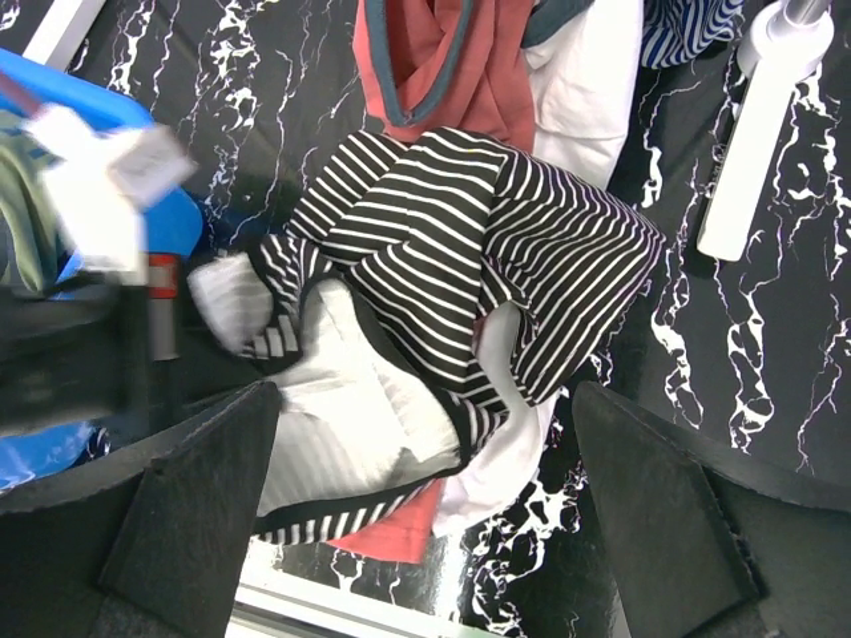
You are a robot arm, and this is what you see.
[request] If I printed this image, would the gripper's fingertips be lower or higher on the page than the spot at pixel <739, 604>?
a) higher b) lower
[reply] a
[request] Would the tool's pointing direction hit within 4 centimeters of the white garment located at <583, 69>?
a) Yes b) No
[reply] b
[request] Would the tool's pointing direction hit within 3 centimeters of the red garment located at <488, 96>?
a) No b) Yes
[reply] a
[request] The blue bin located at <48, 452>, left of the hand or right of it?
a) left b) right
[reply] a
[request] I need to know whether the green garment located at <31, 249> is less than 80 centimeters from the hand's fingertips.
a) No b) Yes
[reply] b
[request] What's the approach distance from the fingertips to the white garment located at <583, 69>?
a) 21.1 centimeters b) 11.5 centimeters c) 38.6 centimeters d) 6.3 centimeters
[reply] a
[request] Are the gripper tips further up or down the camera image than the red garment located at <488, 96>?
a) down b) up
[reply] a
